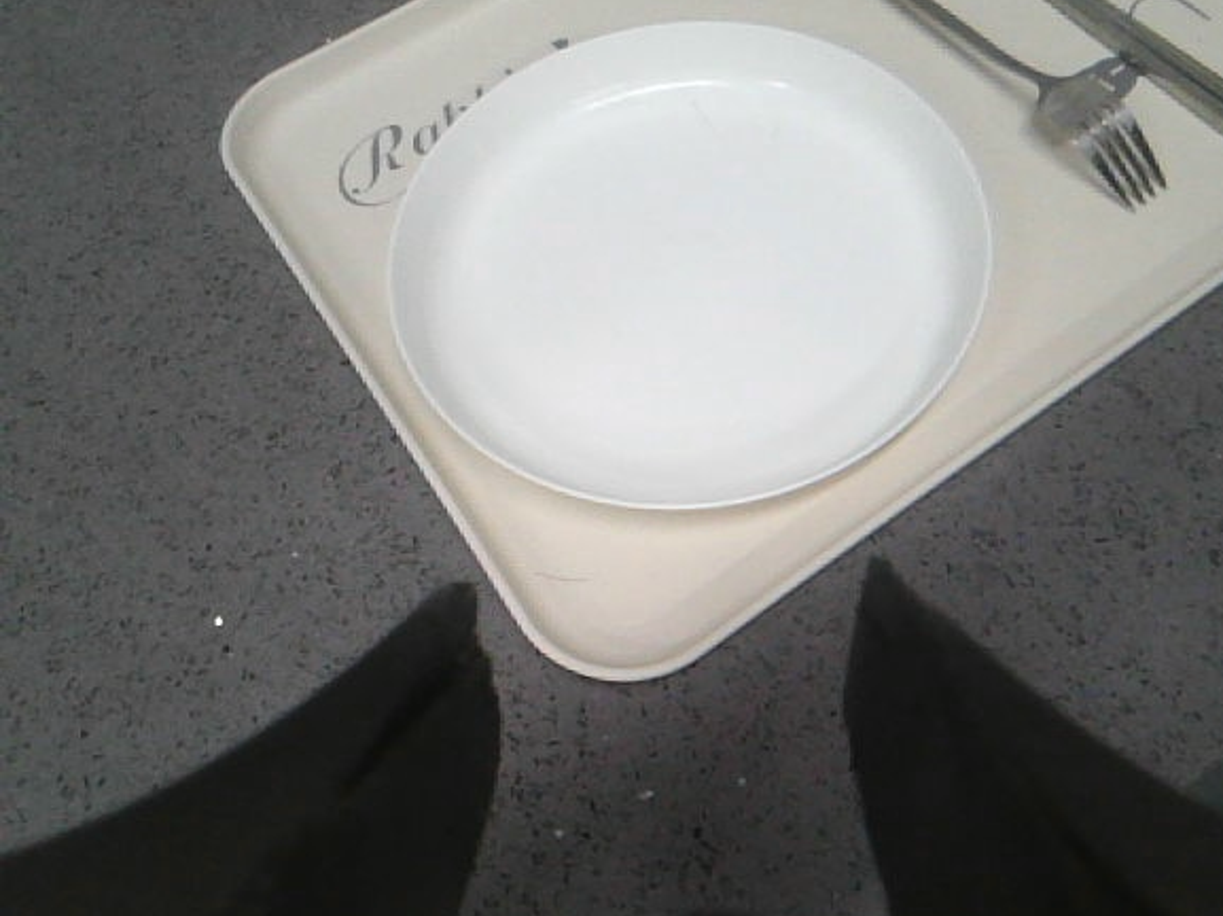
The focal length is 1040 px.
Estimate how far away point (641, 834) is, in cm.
25.7
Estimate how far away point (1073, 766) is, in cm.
8.0
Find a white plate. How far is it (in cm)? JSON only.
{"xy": [689, 255], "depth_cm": 33.9}
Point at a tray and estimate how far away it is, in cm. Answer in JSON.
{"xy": [624, 594], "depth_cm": 28.7}
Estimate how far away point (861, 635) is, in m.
0.115
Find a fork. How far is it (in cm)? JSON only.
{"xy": [1082, 111], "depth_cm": 34.2}
